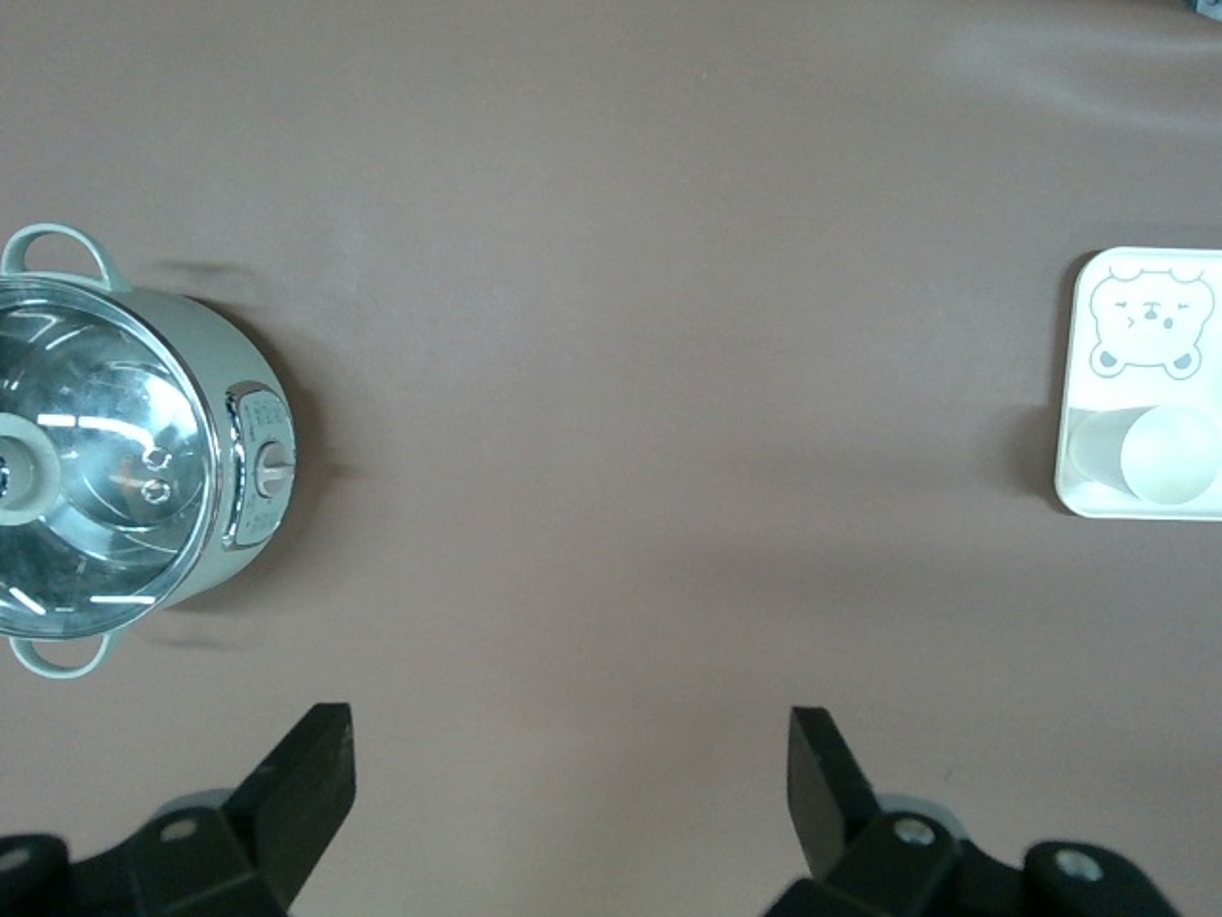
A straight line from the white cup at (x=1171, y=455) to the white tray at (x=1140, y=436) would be 2.7 centimeters long.
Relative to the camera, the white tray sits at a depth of 53.2 centimeters.
